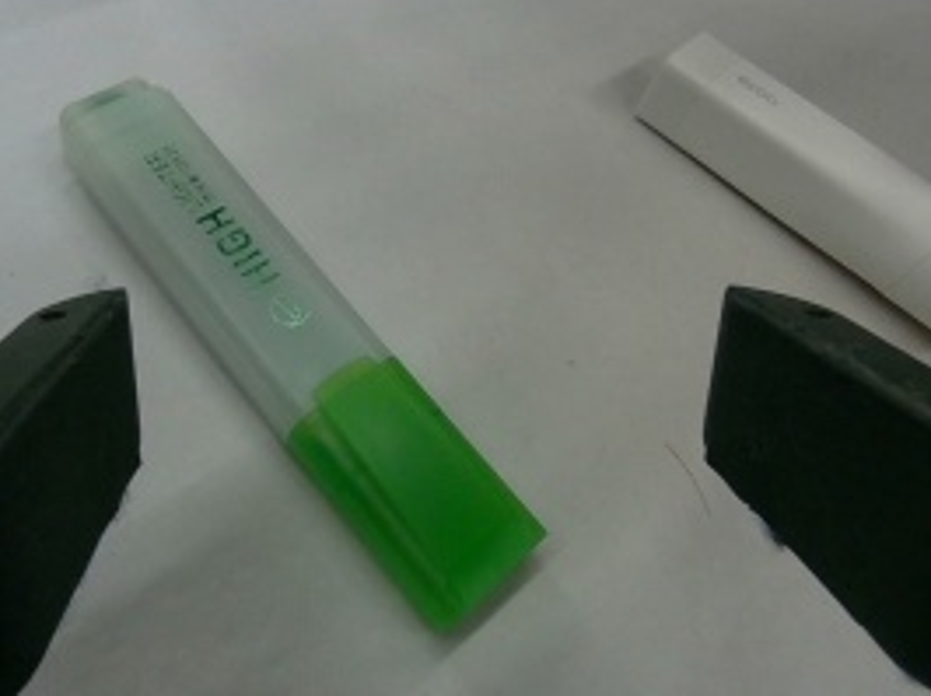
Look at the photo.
Operator: Give the depth of the white stick relative to the camera. Round it. Tell me briefly.
Robot: 16cm from the camera.
Operator: Before I pick it up, is the green highlighter wider than 1.3cm?
Robot: yes
Operator: How long is the green highlighter in actual size? Round it. Answer in a sentence.
Robot: I make the green highlighter about 12cm.
Operator: What's the distance from my viewpoint to the green highlighter? Round it. Tell me briefly.
Robot: 13cm or so.
